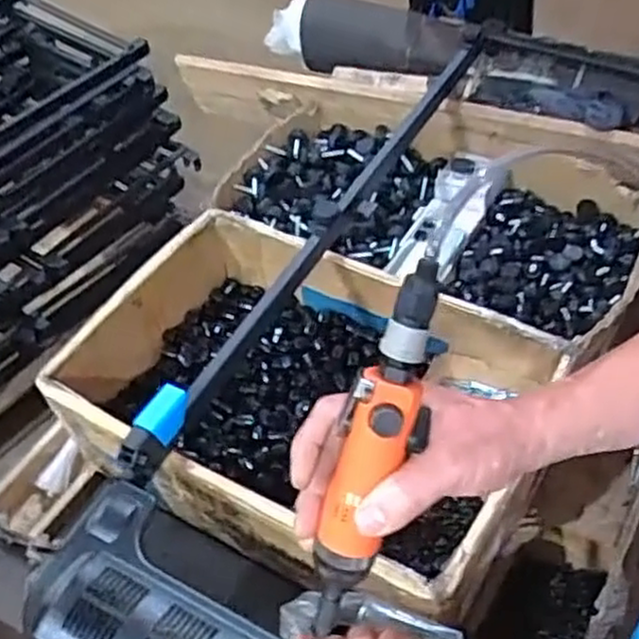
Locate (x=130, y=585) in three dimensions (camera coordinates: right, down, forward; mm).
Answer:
(-159, 225, 631)

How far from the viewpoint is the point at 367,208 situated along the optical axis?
3.199ft

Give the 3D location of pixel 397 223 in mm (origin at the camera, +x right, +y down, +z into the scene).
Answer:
(116, -140, 1132)

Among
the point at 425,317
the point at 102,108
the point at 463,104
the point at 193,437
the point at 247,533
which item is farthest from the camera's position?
the point at 102,108

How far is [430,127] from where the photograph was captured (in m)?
1.17

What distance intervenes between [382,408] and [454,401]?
64 millimetres

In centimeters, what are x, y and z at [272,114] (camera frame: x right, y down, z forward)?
(-8.0, -35.4, 136.2)

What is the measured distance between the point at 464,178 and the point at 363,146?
17.5cm

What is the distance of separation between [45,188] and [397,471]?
1.80 meters

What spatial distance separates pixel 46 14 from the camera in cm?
209.0

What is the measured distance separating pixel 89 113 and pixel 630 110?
4.288 feet

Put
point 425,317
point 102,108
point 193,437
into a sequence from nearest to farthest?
point 425,317 → point 193,437 → point 102,108

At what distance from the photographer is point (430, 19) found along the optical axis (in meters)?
1.28

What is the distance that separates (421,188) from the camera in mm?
1182

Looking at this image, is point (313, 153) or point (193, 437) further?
point (313, 153)

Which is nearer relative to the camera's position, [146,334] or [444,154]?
[146,334]

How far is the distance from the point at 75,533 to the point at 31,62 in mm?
1983

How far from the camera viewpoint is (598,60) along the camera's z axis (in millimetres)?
1101

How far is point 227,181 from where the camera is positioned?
114.9 cm

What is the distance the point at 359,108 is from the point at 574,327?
0.50 meters

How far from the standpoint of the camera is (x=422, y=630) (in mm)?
671

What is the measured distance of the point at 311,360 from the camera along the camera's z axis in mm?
1000

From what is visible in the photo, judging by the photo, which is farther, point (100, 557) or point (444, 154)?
point (444, 154)
